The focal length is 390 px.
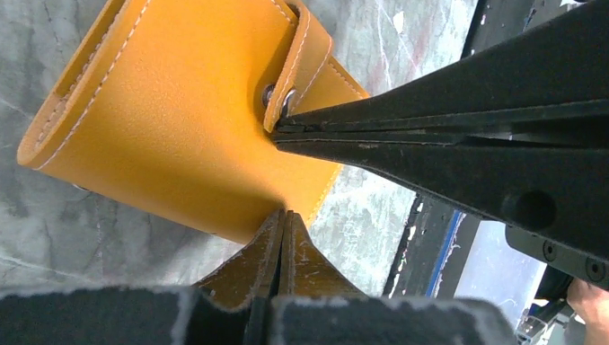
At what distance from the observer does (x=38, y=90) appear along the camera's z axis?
0.313 ft

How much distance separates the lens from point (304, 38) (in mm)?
121

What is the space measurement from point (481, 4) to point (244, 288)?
0.24 metres

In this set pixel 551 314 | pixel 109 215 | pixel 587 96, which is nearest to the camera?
pixel 587 96

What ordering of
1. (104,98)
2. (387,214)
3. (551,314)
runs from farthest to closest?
(551,314)
(387,214)
(104,98)

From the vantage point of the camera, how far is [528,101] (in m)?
0.07

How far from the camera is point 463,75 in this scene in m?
0.08

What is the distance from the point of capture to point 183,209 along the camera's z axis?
11.7 centimetres

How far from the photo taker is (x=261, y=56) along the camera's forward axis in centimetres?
11.7

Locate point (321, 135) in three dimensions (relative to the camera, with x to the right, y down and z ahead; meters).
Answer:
(0.005, -0.011, 0.112)

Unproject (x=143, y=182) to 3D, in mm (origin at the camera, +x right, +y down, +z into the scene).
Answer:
(-44, 3, 105)

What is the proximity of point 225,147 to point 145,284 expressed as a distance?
0.189 feet

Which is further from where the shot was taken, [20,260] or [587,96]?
[20,260]

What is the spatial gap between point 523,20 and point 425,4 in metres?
0.13

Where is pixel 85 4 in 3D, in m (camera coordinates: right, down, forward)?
(-0.055, -0.042, 0.097)

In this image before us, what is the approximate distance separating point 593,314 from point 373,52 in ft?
2.92

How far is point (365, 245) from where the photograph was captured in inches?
8.97

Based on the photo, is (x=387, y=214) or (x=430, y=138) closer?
(x=430, y=138)

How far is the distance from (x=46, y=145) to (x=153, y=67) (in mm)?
30

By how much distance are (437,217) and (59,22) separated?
25.8cm

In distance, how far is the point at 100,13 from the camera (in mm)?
100

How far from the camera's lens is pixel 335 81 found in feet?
0.46
